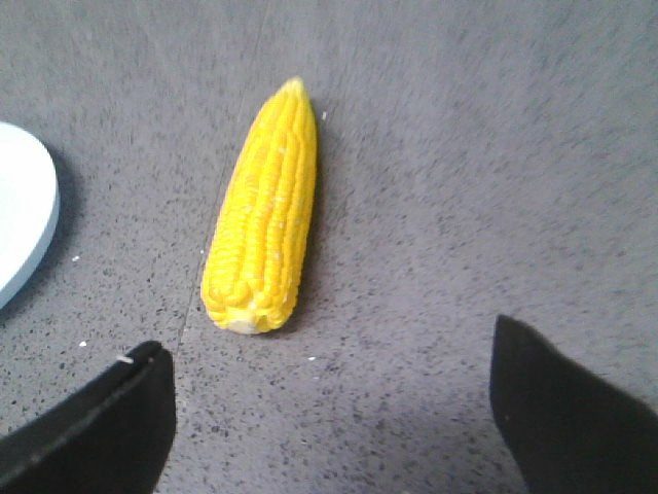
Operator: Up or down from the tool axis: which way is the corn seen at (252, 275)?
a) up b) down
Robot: b) down
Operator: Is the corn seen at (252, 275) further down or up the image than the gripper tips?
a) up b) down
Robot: a) up
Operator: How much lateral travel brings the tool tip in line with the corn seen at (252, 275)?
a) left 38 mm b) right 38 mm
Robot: a) left 38 mm
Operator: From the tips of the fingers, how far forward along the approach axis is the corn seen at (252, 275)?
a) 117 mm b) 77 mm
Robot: a) 117 mm
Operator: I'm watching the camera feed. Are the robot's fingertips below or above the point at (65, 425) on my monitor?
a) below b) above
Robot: b) above
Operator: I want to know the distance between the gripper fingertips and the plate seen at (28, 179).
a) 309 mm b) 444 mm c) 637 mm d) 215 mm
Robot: a) 309 mm
